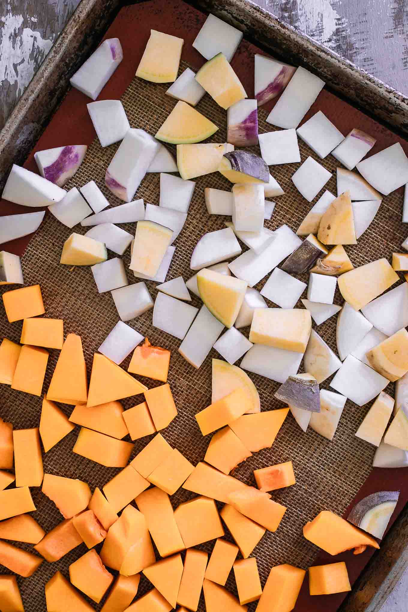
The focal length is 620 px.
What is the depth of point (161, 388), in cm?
41.4
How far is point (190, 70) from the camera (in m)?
0.411
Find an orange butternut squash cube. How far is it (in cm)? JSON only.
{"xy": [336, 534], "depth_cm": 41.5}
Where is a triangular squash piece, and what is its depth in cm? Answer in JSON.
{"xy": [70, 374], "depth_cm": 41.3}
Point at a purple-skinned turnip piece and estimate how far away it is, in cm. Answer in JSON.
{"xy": [98, 68], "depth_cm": 41.0}
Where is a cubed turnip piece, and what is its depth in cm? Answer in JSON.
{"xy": [131, 163], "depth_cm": 40.8}
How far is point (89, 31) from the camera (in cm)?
41.2
